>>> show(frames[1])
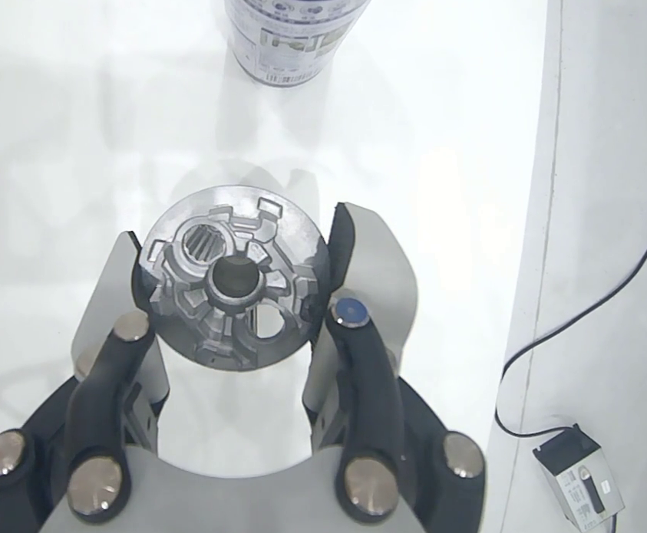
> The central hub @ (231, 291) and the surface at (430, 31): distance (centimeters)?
13.8 cm
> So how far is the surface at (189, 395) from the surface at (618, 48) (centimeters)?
100.1 cm
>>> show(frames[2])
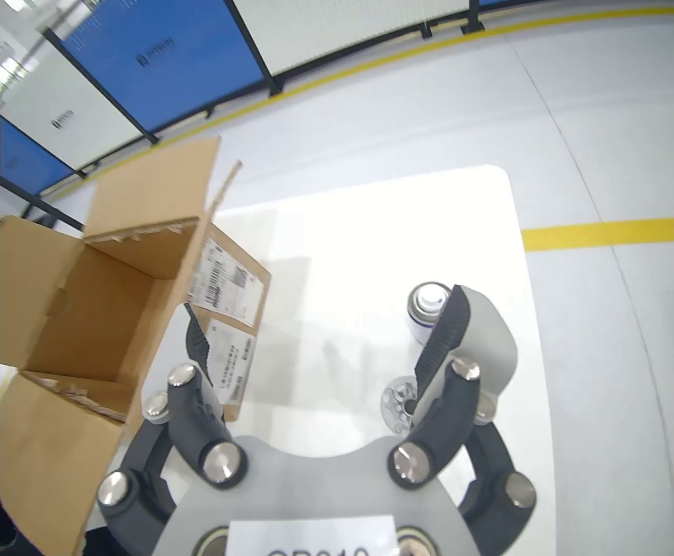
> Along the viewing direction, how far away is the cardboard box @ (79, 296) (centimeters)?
41.6 cm
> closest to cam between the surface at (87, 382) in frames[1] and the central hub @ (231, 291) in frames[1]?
the surface at (87, 382) in frames[1]
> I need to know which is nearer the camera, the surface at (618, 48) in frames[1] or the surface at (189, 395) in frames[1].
the surface at (189, 395) in frames[1]
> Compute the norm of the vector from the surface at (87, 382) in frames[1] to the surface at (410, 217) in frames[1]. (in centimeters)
14.3 cm
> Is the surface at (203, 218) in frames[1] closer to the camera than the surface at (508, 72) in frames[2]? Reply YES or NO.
YES
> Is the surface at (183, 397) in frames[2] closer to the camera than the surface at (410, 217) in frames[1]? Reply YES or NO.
YES
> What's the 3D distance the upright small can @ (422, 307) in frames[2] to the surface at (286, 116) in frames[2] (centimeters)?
203.2 cm
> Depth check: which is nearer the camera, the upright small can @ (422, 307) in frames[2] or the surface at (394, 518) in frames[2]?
the surface at (394, 518) in frames[2]
